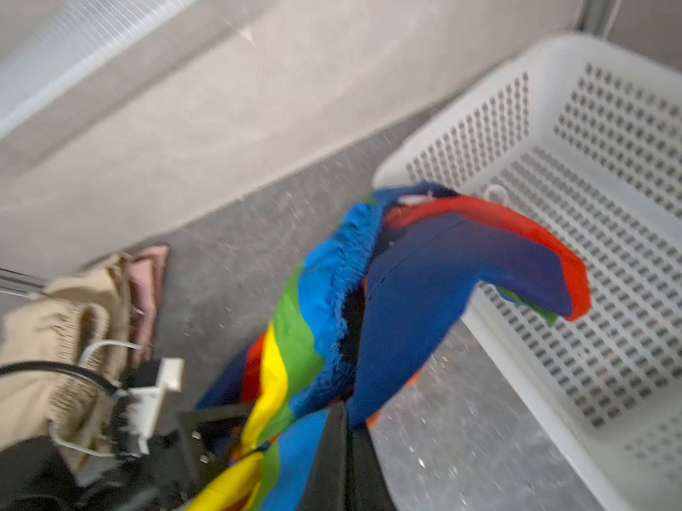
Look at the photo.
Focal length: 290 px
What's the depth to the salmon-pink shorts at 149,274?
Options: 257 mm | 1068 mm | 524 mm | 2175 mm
524 mm
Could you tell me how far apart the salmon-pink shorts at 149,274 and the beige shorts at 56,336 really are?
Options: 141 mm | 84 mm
141 mm
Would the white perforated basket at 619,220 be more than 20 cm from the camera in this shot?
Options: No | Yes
Yes
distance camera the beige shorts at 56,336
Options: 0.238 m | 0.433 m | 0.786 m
0.433 m
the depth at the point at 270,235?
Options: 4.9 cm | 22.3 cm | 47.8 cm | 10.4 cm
47.8 cm
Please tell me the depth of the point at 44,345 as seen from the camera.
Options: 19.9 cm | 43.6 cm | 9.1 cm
43.6 cm
